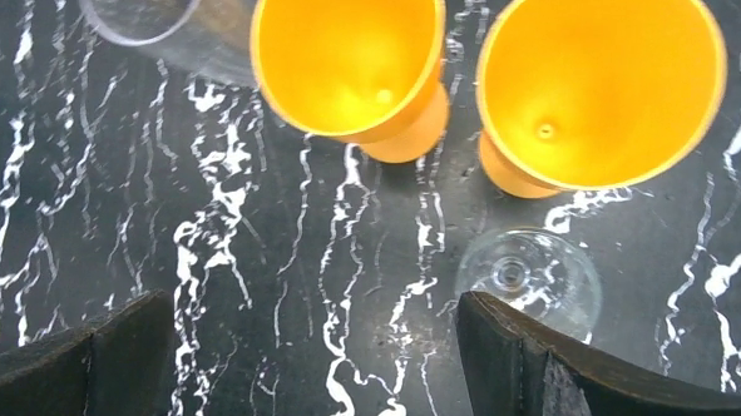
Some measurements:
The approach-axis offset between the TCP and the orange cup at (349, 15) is 0.168 meters.
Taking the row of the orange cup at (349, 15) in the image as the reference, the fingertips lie below it.
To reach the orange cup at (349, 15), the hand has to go right.
